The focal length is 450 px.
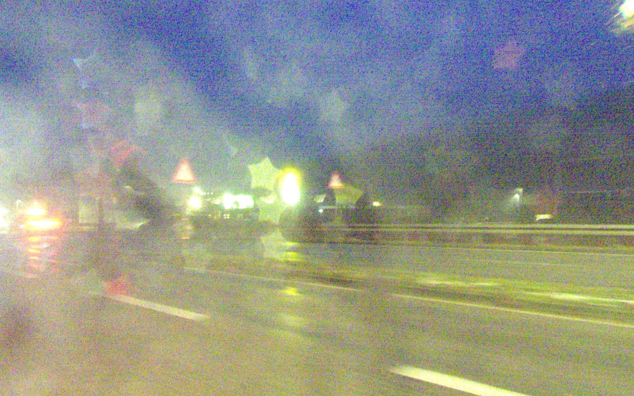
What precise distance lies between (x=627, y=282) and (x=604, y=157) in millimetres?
60865

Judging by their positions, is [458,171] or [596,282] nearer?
[596,282]

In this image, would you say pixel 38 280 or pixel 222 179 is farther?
pixel 222 179

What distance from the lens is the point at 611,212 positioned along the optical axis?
19244 millimetres

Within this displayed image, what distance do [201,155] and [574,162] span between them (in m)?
62.5

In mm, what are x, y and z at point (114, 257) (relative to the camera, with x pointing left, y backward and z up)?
(6502, -14172, -1858)

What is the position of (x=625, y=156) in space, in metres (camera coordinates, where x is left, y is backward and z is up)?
(-38.36, -57.46, 5.06)

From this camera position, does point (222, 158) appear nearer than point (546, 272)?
No

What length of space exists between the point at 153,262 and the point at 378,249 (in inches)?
291

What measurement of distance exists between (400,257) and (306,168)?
800 centimetres

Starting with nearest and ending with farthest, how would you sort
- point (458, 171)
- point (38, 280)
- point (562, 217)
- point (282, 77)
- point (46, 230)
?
point (282, 77), point (38, 280), point (562, 217), point (46, 230), point (458, 171)

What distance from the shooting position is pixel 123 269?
1099cm

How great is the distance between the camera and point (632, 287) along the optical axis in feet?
22.0

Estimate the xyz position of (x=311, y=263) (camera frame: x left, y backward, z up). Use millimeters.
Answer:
(137, -10643, -1493)

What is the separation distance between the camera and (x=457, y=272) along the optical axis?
927 cm

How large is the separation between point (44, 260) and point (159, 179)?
4.32 meters

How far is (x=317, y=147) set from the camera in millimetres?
19785

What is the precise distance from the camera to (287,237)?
2167 cm

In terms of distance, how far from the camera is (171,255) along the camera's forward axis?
14.6 metres

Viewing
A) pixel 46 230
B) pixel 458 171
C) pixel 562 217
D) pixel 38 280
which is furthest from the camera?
pixel 458 171

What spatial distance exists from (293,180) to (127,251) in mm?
59481

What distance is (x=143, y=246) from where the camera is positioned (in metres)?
19.6

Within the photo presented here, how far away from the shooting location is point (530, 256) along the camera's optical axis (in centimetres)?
1215
